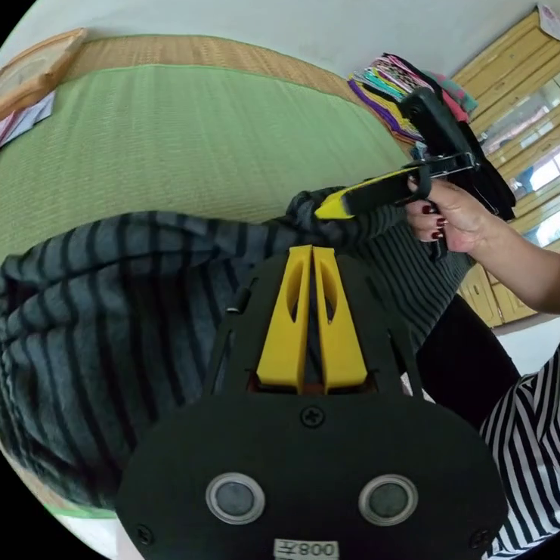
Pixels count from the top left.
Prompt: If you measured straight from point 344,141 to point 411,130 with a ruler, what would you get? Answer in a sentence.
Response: The distance is about 487 millimeters.

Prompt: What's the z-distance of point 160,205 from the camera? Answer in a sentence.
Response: That's 214 millimeters.

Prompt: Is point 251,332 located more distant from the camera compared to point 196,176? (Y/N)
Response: N.

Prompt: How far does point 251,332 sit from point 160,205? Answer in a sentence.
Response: I'd say 209 millimeters.

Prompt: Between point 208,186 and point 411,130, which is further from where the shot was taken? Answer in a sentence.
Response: My answer is point 411,130.

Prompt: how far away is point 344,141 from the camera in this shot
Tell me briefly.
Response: Around 430 millimeters.

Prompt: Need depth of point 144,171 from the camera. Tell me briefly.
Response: About 214 millimeters from the camera.

